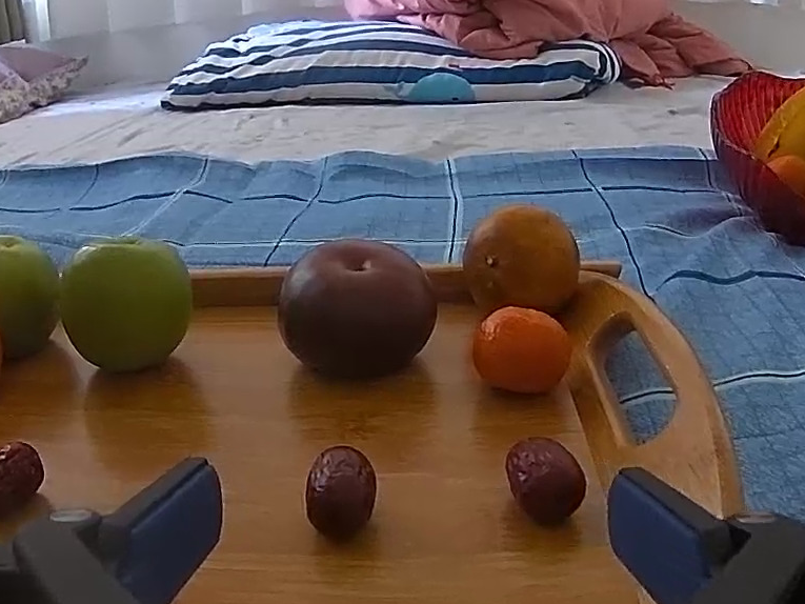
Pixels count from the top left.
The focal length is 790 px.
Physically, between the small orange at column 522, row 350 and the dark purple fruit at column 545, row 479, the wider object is the small orange.
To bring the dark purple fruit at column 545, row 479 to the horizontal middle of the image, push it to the left.
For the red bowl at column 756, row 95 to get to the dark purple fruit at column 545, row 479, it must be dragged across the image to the left.
